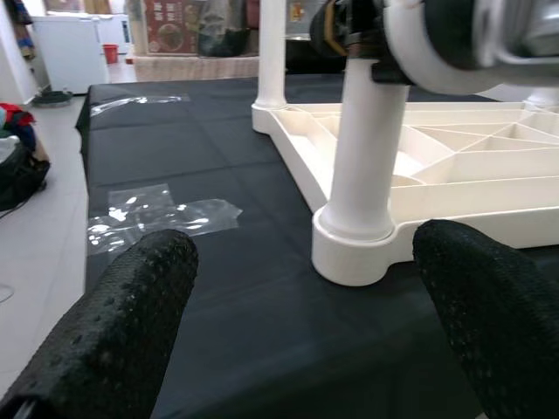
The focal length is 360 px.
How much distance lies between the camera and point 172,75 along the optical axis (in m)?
1.218

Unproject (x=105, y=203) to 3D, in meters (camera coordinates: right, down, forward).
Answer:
(-0.167, -0.003, 0.333)

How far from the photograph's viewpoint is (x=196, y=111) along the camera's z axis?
625 millimetres

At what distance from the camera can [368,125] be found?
19.9 centimetres

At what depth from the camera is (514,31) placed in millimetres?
115

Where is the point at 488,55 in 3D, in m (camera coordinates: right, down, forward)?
(0.072, -0.053, 0.125)

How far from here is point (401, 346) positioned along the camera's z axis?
8.38 inches

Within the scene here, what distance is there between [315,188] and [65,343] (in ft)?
0.891

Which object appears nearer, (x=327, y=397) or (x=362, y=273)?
(x=327, y=397)

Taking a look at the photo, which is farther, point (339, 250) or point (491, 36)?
point (339, 250)

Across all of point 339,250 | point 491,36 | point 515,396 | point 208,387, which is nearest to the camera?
point 515,396

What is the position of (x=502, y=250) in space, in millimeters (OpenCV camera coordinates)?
(47, 9, 76)

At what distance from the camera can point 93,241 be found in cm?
28.4

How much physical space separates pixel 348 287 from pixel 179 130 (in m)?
0.380

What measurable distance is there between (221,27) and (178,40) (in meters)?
0.154

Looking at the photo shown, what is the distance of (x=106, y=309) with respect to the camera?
0.062 meters

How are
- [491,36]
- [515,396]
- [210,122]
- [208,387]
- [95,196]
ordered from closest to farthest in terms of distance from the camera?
1. [515,396]
2. [491,36]
3. [208,387]
4. [95,196]
5. [210,122]

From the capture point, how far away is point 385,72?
17.1cm

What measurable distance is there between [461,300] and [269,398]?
141 mm

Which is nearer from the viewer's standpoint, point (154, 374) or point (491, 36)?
point (154, 374)

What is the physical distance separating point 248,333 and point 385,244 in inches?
4.17

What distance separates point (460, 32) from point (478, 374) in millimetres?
116

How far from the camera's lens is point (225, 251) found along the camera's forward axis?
0.282 m
